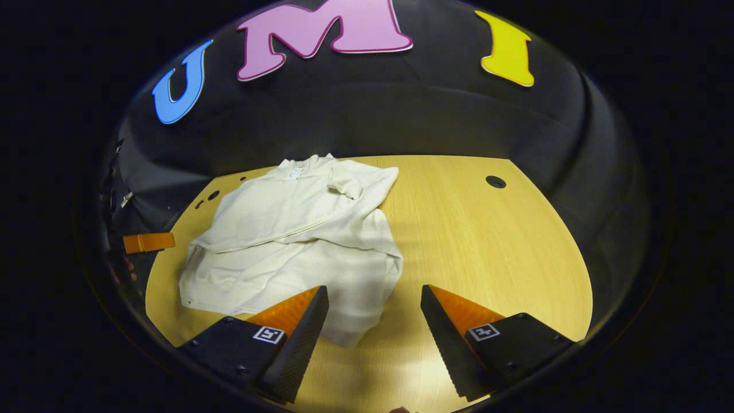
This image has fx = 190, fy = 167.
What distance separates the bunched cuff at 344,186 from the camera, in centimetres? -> 34.8
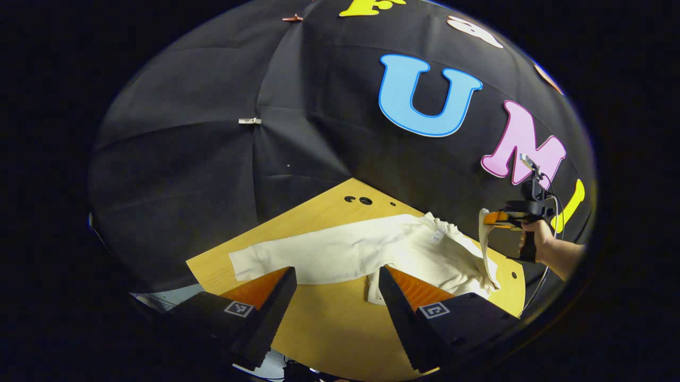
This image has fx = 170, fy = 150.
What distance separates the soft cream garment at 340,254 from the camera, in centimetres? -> 40.9
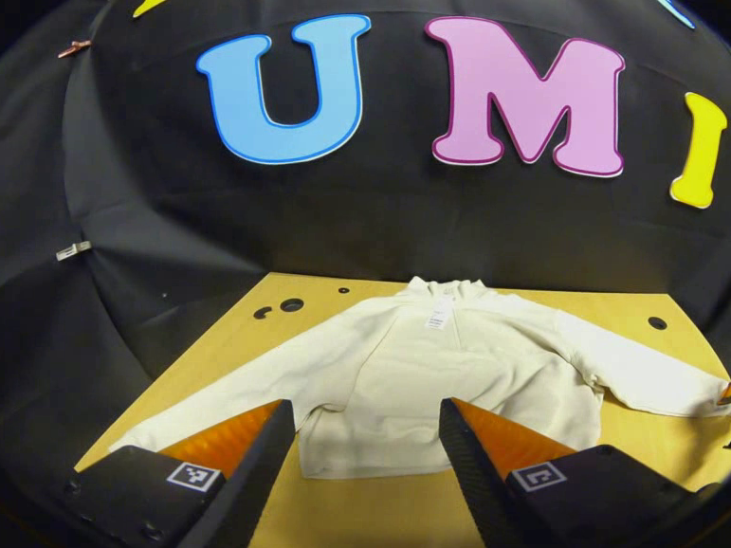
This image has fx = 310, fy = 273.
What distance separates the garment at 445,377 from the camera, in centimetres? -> 42.8
